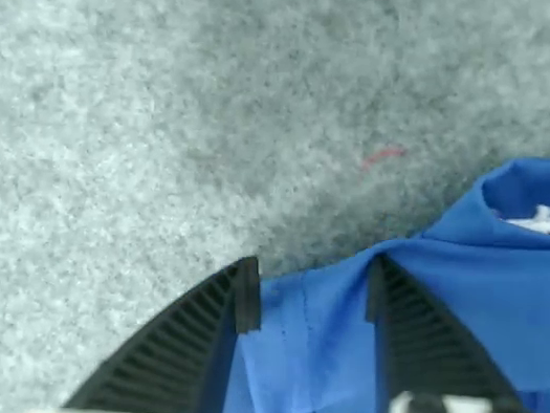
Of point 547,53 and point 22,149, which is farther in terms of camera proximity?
point 22,149

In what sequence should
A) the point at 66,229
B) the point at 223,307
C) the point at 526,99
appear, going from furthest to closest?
the point at 66,229 > the point at 526,99 > the point at 223,307

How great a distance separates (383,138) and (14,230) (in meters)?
0.121

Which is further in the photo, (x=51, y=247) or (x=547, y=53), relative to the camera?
(x=51, y=247)

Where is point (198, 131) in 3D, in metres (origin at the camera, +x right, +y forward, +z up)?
(-0.023, 0.142, 0.023)

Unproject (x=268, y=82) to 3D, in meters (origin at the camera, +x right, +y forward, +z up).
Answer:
(-0.002, 0.136, 0.036)

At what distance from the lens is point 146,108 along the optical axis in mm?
141

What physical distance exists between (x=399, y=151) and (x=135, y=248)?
0.089 meters

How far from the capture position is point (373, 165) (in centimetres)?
14.1

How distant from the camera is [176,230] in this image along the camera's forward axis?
15.2cm

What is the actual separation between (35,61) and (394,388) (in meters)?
0.131

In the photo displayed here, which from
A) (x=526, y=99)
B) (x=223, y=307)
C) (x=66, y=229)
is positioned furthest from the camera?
(x=66, y=229)

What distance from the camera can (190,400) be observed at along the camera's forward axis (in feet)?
0.277

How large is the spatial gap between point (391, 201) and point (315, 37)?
5.3cm

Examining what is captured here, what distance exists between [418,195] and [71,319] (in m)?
0.121

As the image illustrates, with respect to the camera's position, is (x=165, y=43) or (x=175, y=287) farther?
(x=175, y=287)

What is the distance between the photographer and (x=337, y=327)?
134mm

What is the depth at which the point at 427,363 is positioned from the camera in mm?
89

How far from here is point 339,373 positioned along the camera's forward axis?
0.451 feet

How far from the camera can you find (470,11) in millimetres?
126

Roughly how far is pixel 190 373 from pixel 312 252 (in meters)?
0.068

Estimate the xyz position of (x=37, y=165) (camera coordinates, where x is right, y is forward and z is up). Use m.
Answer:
(-0.074, 0.149, 0.013)

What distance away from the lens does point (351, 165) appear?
14.1cm
